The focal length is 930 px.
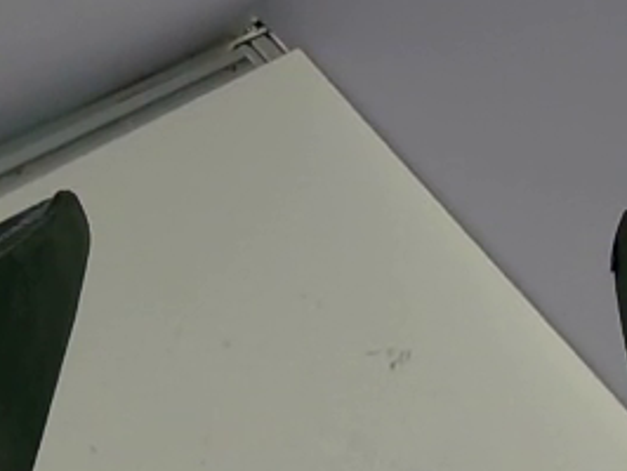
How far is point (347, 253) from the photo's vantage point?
0.713 meters

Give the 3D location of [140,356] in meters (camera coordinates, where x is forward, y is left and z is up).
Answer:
(0.569, 0.102, -0.070)

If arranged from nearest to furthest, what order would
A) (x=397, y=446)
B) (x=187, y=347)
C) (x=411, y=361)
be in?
1. (x=187, y=347)
2. (x=397, y=446)
3. (x=411, y=361)

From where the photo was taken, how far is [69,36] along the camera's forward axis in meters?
0.560

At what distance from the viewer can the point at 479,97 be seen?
0.737 metres

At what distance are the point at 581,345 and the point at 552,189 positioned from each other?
0.147 meters

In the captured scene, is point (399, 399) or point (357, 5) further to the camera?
point (357, 5)

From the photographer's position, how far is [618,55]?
661 mm

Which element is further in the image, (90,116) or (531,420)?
(531,420)

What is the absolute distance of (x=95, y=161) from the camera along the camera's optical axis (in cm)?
62.6

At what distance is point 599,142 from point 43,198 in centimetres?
40.9

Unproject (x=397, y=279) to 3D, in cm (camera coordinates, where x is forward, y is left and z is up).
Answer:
(72.8, -6.6, -3.3)

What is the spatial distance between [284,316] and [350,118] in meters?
0.226

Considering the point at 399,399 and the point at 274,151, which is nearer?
the point at 399,399

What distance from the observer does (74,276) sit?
150 millimetres

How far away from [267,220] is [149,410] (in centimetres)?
18.2

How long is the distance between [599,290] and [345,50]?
0.966 ft

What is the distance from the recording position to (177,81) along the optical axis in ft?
2.395

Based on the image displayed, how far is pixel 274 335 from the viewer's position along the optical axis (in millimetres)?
632

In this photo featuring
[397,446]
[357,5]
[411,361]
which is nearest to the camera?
[397,446]

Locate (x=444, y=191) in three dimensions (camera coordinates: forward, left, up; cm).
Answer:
(79.6, -11.4, 3.8)

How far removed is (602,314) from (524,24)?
25.6cm

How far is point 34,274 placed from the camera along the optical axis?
5.26 inches
